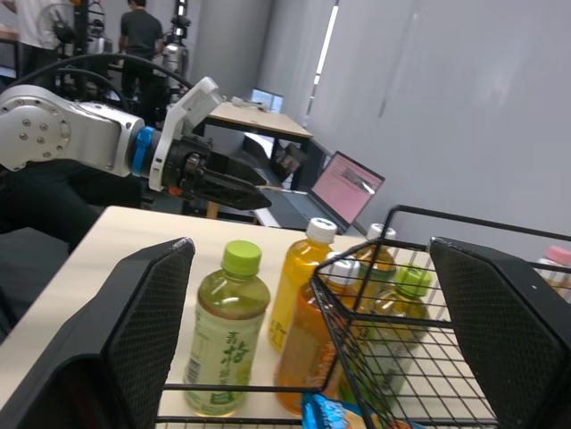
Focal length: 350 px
With y measured upward from the image's bottom edge, is the y of the bottle at [306, 254] greater than the y of the laptop at [345, 187]?
no
Scanning the image like a line of Arabic text, which would you come to first, the green cap at [243, 255] or the laptop at [345, 187]?
the laptop
Suppose the laptop at [345, 187] is rotated so it points at the green cap at [243, 255]. Does it then point right or left in the camera's view?
left
